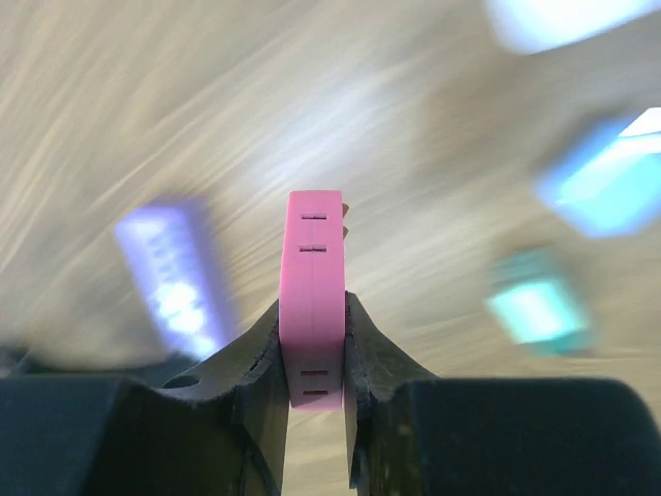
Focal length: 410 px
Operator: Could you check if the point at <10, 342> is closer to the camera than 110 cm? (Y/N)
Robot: Y
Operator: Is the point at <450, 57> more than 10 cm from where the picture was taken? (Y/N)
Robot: Y
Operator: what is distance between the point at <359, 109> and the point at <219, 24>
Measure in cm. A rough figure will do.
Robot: 9 cm
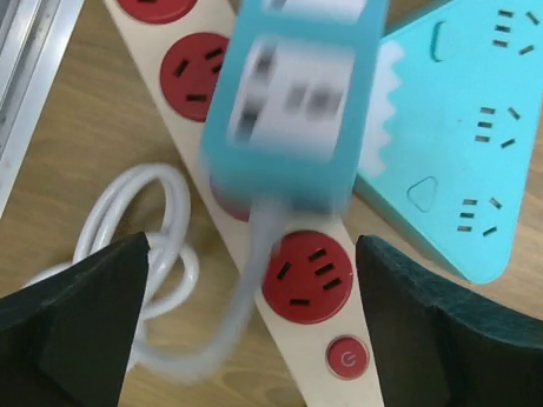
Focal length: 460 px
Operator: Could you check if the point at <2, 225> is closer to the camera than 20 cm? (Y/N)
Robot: N
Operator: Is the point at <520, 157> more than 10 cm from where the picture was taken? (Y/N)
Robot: Y
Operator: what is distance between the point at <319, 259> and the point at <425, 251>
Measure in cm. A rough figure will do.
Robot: 8 cm
